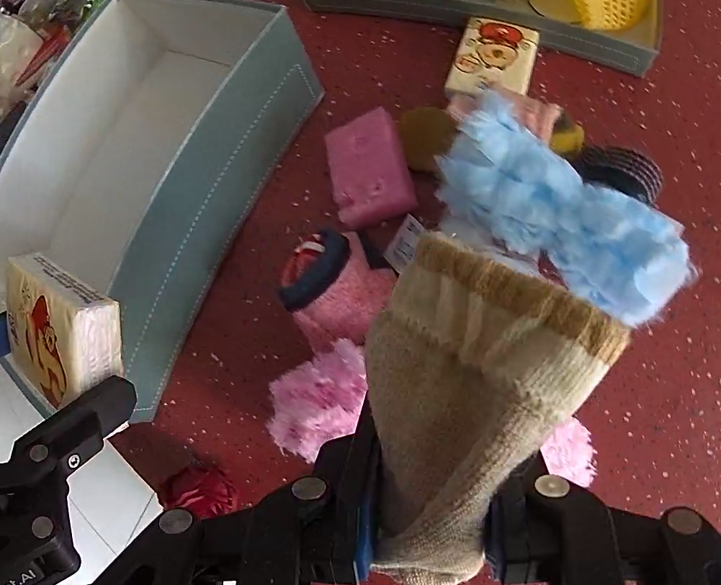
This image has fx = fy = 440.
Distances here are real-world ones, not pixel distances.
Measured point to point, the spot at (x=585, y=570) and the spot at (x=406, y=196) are 23.1 cm apart.
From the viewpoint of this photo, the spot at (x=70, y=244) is 35.1 cm away.
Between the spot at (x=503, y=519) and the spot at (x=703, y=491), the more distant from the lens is the spot at (x=703, y=491).
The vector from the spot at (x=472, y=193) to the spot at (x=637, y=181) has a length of 10.3 cm.
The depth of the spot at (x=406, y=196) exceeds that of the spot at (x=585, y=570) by 20.9 cm.
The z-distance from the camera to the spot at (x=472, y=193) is 21.0 cm.
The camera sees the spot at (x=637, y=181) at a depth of 21.2 cm.
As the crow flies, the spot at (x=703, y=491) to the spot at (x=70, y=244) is 55.4 cm.
